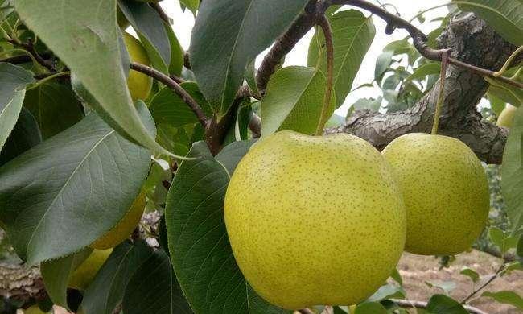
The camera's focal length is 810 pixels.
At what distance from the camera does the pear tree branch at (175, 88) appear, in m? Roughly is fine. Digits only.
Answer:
0.52
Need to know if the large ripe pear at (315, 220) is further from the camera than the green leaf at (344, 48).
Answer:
no
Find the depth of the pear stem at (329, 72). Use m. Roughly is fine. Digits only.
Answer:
0.42
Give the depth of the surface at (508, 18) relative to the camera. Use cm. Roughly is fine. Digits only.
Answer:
49
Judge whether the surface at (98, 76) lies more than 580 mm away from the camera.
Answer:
no
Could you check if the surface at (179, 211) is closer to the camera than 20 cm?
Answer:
no
